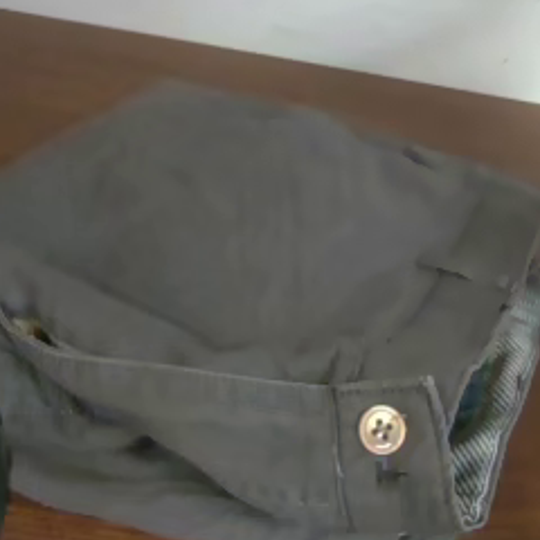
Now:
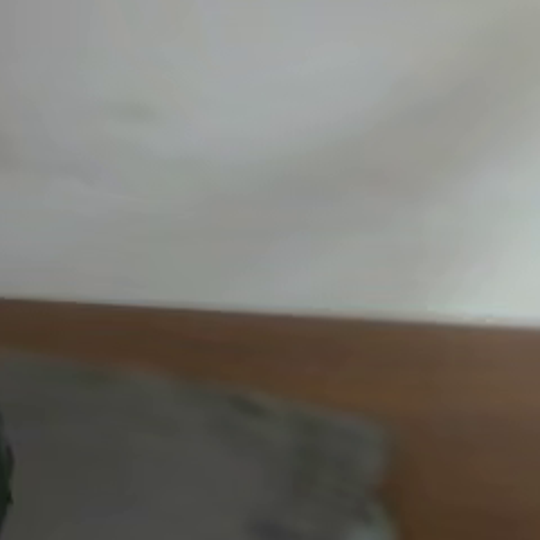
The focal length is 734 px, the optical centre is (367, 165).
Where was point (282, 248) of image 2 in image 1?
[465, 22]
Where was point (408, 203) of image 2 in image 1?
out of view
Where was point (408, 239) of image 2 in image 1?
out of view
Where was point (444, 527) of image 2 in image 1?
out of view
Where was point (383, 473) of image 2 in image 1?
out of view
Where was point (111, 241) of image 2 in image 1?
out of view
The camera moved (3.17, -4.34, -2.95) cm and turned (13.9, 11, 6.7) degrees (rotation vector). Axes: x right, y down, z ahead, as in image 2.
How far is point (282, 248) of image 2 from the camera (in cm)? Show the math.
Match in image 1: (465, 22)
Lens distortion: small
Without the rotation = (465, 22) rotated by (-13.9, -11, -6.7) degrees = (316, 200)
Disparity in y = 200 − 248 = -48 px
Pixels from centre = 200 − 165 = 35 px
Depth = (focal length × move down − pixels from centre × move ahead) ÷ disparity = (734 × (-4.34) − 35 × (-2.95)) ÷ (-48) = (-3185.56 − (-103.25)) ÷ (-48) = -3082.31 ÷ (-48) = 64.2 cm
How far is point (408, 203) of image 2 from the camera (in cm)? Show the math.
Match in image 1: out of view, so can't triangulate
Depth ≈ 65.8 cm
